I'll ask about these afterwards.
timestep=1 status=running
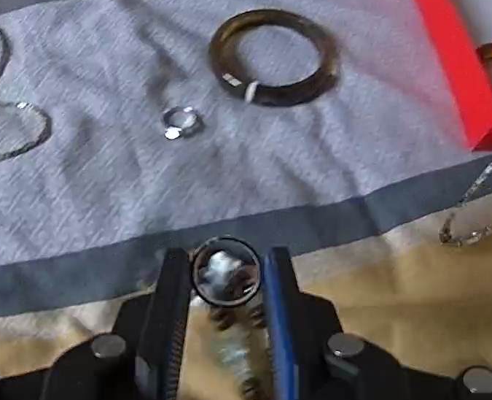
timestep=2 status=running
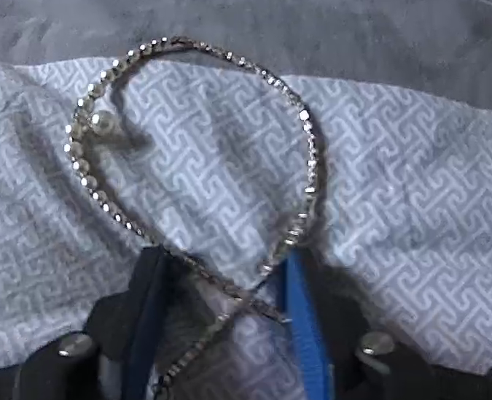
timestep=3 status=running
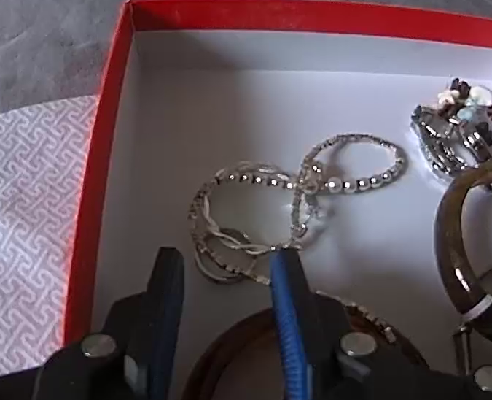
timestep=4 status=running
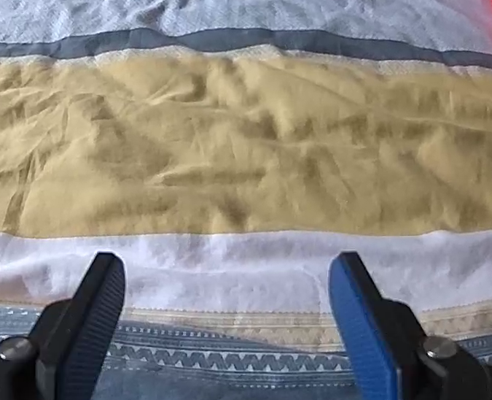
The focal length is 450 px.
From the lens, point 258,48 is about 339 millimeters away.
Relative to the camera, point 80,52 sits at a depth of 338 millimeters.
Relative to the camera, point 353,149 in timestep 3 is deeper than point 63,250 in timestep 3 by 36 millimeters.
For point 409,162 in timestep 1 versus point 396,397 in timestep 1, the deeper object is point 409,162 in timestep 1.
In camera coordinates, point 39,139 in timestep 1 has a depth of 210 millimeters.
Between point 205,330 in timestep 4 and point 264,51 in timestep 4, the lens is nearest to point 205,330 in timestep 4.
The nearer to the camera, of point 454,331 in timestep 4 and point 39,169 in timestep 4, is point 454,331 in timestep 4.
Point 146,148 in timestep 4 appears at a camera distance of 277 millimeters.
